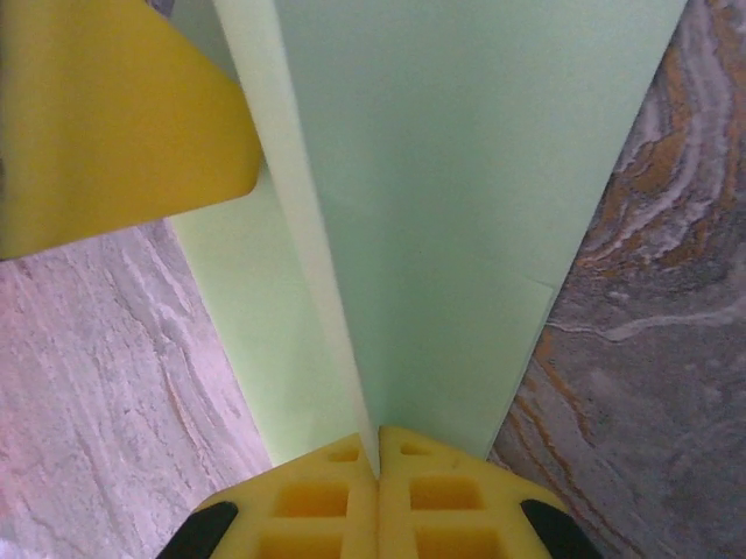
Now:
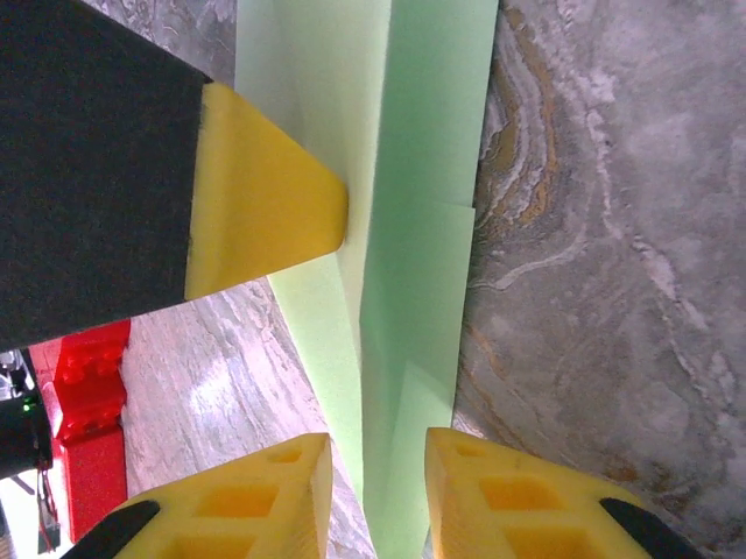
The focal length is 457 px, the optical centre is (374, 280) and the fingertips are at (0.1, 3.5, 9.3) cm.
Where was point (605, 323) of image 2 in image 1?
out of view
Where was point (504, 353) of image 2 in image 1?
[601, 416]
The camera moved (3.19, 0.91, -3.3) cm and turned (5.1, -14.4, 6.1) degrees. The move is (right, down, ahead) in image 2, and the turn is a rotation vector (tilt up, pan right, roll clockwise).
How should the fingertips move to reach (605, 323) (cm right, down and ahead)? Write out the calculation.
Same point in image 1: out of view, so can't triangulate
Estimated depth: about 8.2 cm
Right of the camera = (x - centre x) * depth / focal length = (605 - 374) * 8.2 / 457 = 4.1 cm
Down from the camera = (y - centre y) * depth / focal length = (323 - 280) * 8.2 / 457 = 0.8 cm
Offset = (right, down, depth) - fingertips = (4.1, 0.8, 8.2) - (0.1, 3.5, 9.3) = (4.0, -2.7, -1.1) cm
Is that point where the fingertips would close? no
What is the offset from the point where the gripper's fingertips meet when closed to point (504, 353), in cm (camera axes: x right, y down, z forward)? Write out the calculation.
Same point in image 1: (601, 416)
Lens distortion: small
Without the rotation = (601, 416) rotated by (-5.1, 14.4, -6.1) degrees = (800, 455)
Parallax in x = 800 - 504 = 296 px
Pixels from centre = 800 - 374 = 426 px
Depth = (focal length * move right - pixels from centre * move ahead) / parallax = (457 * 3.19 - 426 * (-3.3)) / 296 = (1457.83 - (-1405.8)) / 296 = 2863.63 / 296 = 9.7 cm
Right of the camera = (x - centre x) * depth / focal length = (504 - 374) * 9.7 / 457 = 2.8 cm
Down from the camera = (y - centre y) * depth / focal length = (353 - 280) * 9.7 / 457 = 1.5 cm
Offset = (right, down, depth) - fingertips = (2.8, 1.5, 9.7) - (0.1, 3.5, 9.3) = (2.7, -2.0, 0.4) cm
Is that point where the fingertips would close? maybe
